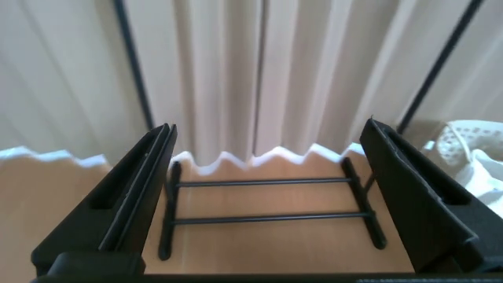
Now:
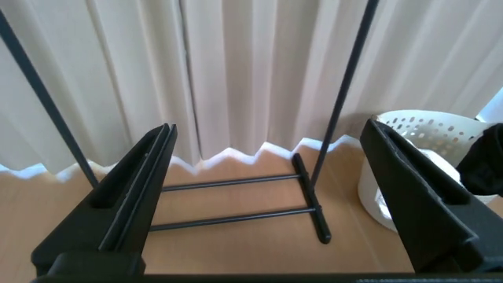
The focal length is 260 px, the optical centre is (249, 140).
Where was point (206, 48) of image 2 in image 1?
[278, 47]
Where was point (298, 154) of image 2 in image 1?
[348, 158]
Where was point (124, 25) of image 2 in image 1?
[206, 22]
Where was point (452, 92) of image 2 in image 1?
out of view
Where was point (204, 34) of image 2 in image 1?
[279, 34]
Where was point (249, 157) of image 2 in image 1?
[298, 157]
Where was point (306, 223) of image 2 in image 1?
[359, 227]
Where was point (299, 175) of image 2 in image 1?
[349, 179]
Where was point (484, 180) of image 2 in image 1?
out of view
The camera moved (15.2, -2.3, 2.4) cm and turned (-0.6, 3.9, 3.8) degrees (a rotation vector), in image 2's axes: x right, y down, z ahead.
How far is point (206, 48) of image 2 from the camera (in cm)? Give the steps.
Match in image 1: (278, 47)
Lens distortion: small
Corrected for the turn = (278, 47) rotated by (0.6, -3.9, -3.8) degrees = (254, 43)
Parallax in x = 254 − 206 = 48 px
Pixels from centre = 254 − 249 = 5 px
Depth = (focal length × move right − pixels from centre × move ahead) ÷ parallax = (260 × 15.2 − 5 × 2.4) ÷ 48 = (3952 − 12) ÷ 48 = 3940 ÷ 48 = 82.1 cm
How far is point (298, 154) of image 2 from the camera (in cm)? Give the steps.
Match in image 1: (348, 158)
Lens distortion: small
Corrected for the turn = (348, 158) rotated by (0.6, -3.9, -3.8) degrees = (329, 149)
Parallax in x = 329 − 298 = 31 px
Pixels from centre = 329 − 249 = 80 px
Depth = (focal length × move right − pixels from centre × move ahead) ÷ parallax = (260 × 15.2 − 80 × 2.4) ÷ 31 = (3952 − 192) ÷ 31 = 3760 ÷ 31 = 121.3 cm
